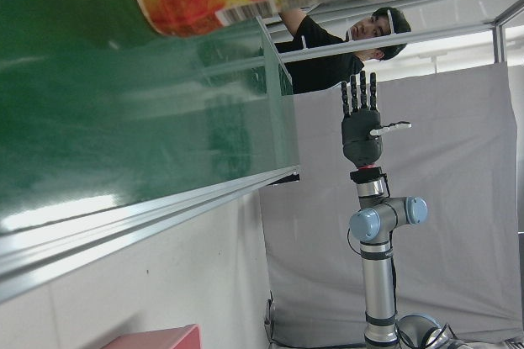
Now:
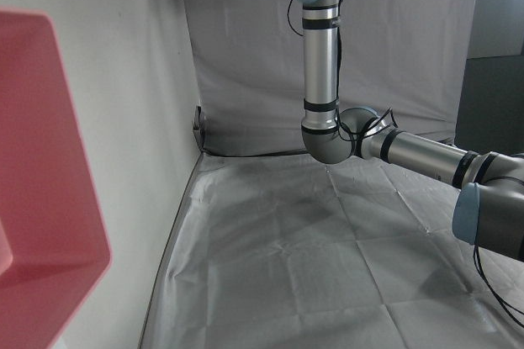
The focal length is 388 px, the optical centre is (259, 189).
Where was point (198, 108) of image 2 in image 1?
[268, 301]
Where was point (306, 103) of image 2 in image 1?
[368, 316]
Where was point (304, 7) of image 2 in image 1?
[361, 242]
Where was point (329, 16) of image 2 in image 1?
[383, 250]
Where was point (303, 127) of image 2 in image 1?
[366, 337]
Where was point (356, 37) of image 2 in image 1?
[409, 242]
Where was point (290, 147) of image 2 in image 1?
[354, 340]
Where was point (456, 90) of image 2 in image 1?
[515, 289]
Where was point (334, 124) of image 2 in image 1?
[395, 337]
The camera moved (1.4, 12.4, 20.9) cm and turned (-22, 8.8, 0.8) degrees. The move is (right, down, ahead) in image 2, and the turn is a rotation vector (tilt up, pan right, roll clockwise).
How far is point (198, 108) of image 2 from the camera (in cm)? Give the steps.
Match in image 1: (268, 301)
Lens distortion: small
Without the rotation = (268, 301) rotated by (22, -8.8, -0.8) degrees = (209, 149)
Parallax in y = 149 - 108 = 41 px
Pixels from centre = 149 - 189 = -40 px
Depth = (focal length * move down - pixels from centre * move ahead) / parallax = (388 * 12.4 - (-40) * 20.9) / 41 = (4811.2 - (-836)) / 41 = 5647.2 / 41 = 137.7 cm
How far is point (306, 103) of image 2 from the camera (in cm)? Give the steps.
Match in image 1: (368, 316)
Lens distortion: small
Without the rotation = (368, 316) rotated by (22, -8.8, -0.8) degrees = (302, 160)
Parallax in y = 160 - 103 = 57 px
Pixels from centre = 160 - 189 = -29 px
Depth = (focal length * move down - pixels from centre * move ahead) / parallax = (388 * 12.4 - (-29) * 20.9) / 57 = (4811.2 - (-606.1)) / 57 = 5417.3 / 57 = 95.0 cm
